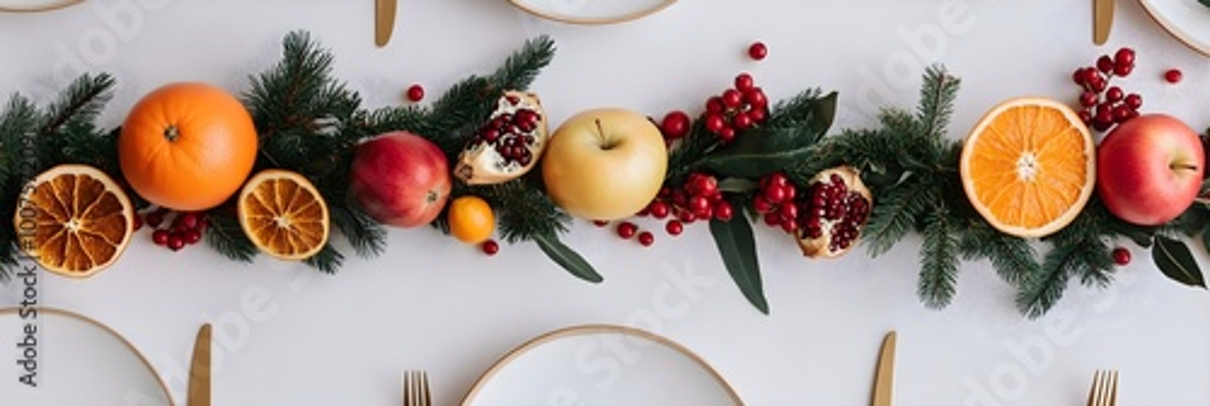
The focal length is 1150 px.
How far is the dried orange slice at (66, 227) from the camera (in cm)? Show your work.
Edge pixels: (13, 220), (134, 220)
Physical span ≈ 11.6 cm
Apparent span = 134 − 13 = 121 px
Depth = focal length × physical span ÷ apparent span = 1150 × 11.6 ÷ 121 = 110.2 cm
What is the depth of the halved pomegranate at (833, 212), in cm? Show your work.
Edge pixels: (833, 167), (833, 257)
Physical span ≈ 8.8 cm
Apparent span = 257 − 167 = 90 px
Depth = focal length × physical span ÷ apparent span = 1150 × 8.8 ÷ 90 = 112.4 cm
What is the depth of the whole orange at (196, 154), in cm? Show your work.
Edge pixels: (117, 146), (257, 146)
Physical span ≈ 12.6 cm
Apparent span = 257 − 117 = 140 px
Depth = focal length × physical span ÷ apparent span = 1150 × 12.6 ÷ 140 = 103.5 cm
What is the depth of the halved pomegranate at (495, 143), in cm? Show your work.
Edge pixels: (536, 94), (470, 185)
Physical span ≈ 10.6 cm
Apparent span = √((536 − 470)² + (185 − 94)²) = 112 px
Depth = focal length × physical span ÷ apparent span = 1150 × 10.6 ÷ 112 = 108.8 cm
